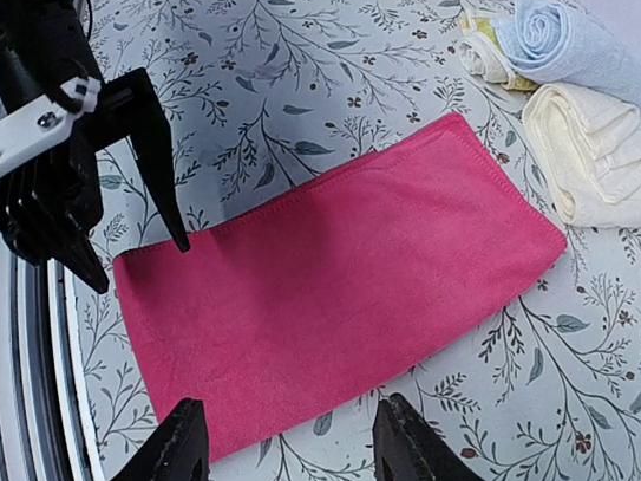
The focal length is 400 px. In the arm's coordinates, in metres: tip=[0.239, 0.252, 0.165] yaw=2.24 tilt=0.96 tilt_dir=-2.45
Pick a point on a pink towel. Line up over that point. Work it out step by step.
Pink towel: at (298, 305)
Going straight down, the gripper lands at: (300, 416)
Gap right in the image ≈ 0.000 m
Gap up in the image ≈ 0.071 m
Image right, in the arm's axes = (cos(yaw), sin(yaw)) = (cos(2.24), sin(2.24)) = (-0.620, 0.784)
Image up, in the arm's axes = (-sin(yaw), cos(yaw)) = (-0.784, -0.620)
Move = gap right × image right + gap up × image up = 0.000 × (-0.620, 0.784) + 0.071 × (-0.784, -0.620) = (-0.056, -0.044) m
New position = tip + move = (0.239, 0.252) + (-0.056, -0.044) = (0.183, 0.208) m
Distance to move = √((-0.056)² + (-0.044)²) = 0.071 m
Lined up to begin with (within 0.02 m)? 0.071 ≥ 0.02, so no
